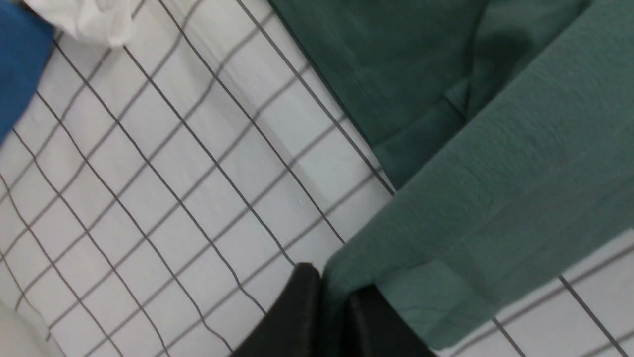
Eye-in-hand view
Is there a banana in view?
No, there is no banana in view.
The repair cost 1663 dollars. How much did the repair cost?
The repair cost 1663 dollars.
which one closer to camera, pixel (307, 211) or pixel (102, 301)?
pixel (307, 211)
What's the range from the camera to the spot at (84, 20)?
approximately 32.2 centimetres
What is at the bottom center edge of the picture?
It is the dark gripper.
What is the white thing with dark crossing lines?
Checked fabric
